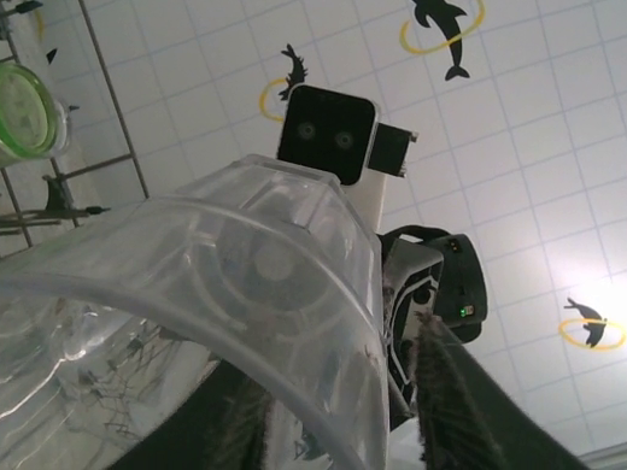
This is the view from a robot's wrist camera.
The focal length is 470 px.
Need the left-right offset of the lime green cup wrt the fingertips. -> It comes to 200 millimetres to the left.
Robot self-check: advance 300 millimetres in gripper direction; still short of the lime green cup? -> No
